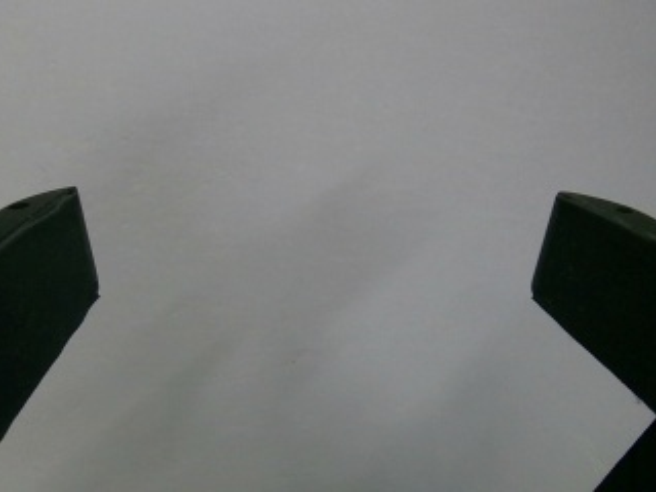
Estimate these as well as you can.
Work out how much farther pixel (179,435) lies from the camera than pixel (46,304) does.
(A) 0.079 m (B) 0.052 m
A
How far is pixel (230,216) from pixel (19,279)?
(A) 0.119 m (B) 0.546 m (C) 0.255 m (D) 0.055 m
A
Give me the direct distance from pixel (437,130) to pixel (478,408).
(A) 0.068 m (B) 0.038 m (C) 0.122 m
C
